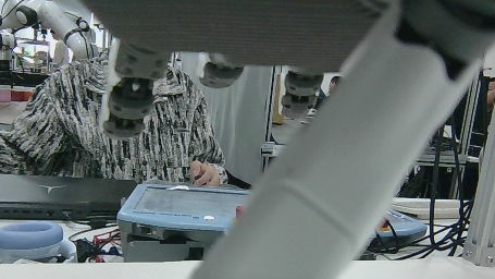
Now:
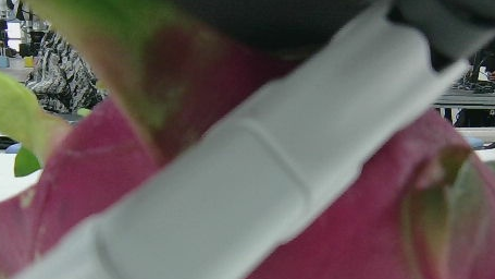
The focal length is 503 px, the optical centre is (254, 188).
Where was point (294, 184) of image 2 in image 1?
out of view
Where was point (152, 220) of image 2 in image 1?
out of view
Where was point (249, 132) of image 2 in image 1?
out of view
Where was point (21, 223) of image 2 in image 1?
out of view
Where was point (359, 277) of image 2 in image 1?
out of view
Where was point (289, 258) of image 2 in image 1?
out of view
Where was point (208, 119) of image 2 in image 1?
out of view
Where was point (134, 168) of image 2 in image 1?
out of view
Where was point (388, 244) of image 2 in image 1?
out of view
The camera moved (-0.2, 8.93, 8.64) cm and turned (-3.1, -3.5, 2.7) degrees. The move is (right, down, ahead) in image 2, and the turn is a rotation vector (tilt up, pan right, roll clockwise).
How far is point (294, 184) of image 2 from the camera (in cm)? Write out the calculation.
Match in image 1: out of view, so can't triangulate
Depth by eye ≈ 6.6 cm
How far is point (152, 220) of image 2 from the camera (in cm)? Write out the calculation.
Match in image 1: out of view, so can't triangulate
Depth by eye ≈ 6.3 cm
